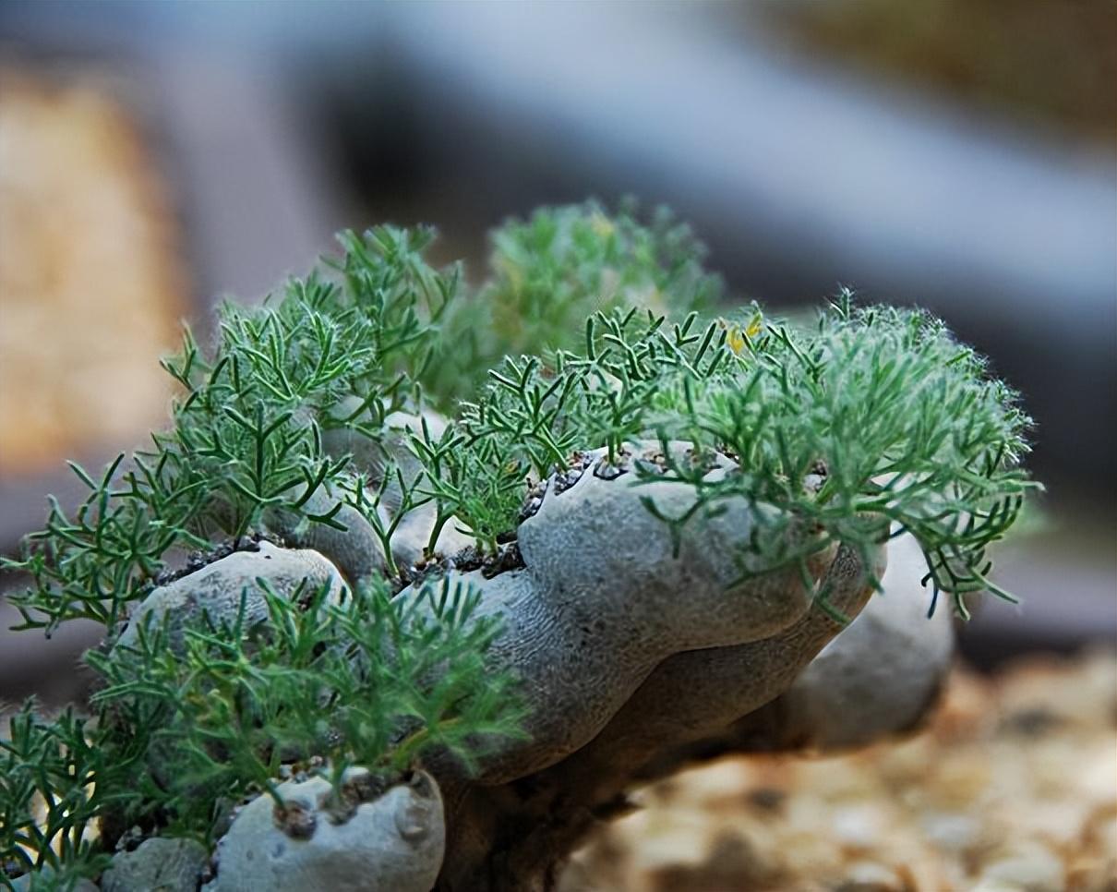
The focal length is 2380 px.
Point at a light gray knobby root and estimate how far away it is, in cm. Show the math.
Location: (618, 601)
Endpoints: (441, 776), (753, 511)
Apparent size = √((753 - 441)² + (776 - 511)²) = 409 px
Actual size ≈ 6.0 cm
Distance from the camera = focal length · actual size / apparent size = 2380 · 6.0 / 409 = 34.9 cm
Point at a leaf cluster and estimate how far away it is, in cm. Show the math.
Location: (786, 426)
Endpoints: (490, 386), (1036, 484)
Apparent size = √((1036 - 490)² + (484 - 386)²) = 555 px
Actual size ≈ 8.0 cm
Distance from the camera = focal length · actual size / apparent size = 2380 · 8.0 / 555 = 34.3 cm
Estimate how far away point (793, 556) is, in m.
0.334
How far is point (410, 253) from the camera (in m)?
0.443
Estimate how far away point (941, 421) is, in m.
0.337
